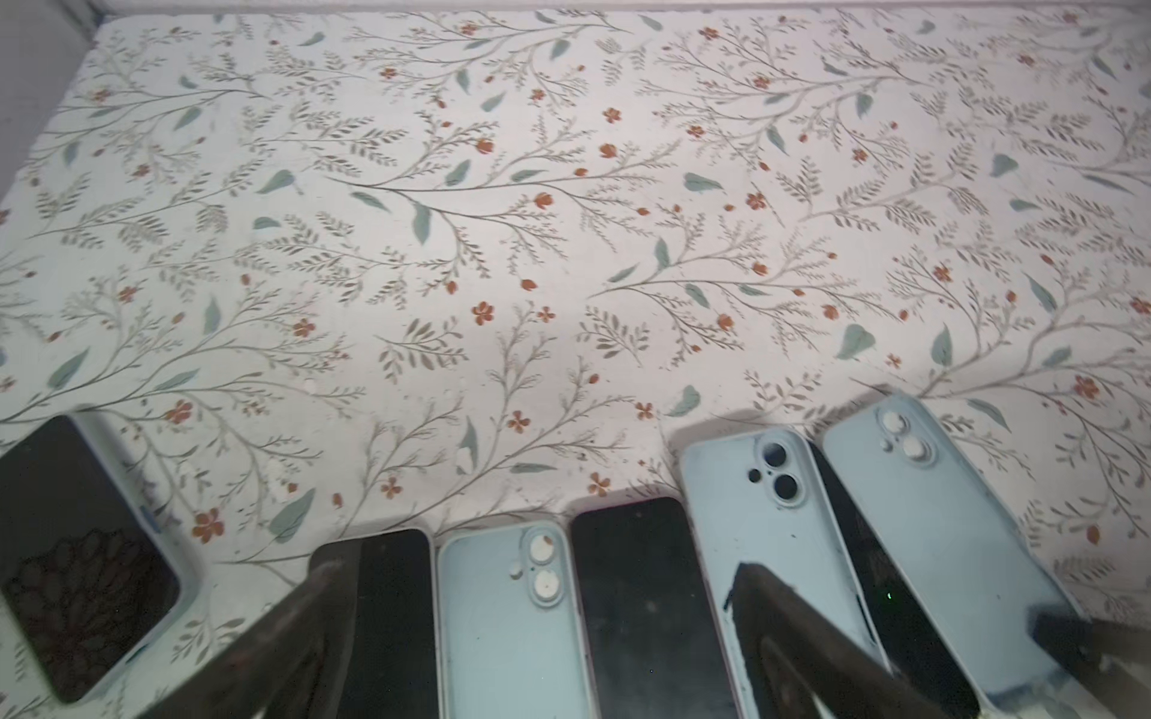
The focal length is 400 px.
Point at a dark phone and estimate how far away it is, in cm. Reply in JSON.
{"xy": [653, 637], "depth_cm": 21.6}
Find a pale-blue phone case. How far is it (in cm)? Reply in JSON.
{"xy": [513, 660], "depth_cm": 21.7}
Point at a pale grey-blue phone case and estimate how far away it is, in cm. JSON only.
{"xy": [945, 528], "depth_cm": 24.0}
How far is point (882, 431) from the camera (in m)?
0.260
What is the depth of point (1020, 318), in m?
0.289
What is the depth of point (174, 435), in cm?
26.2
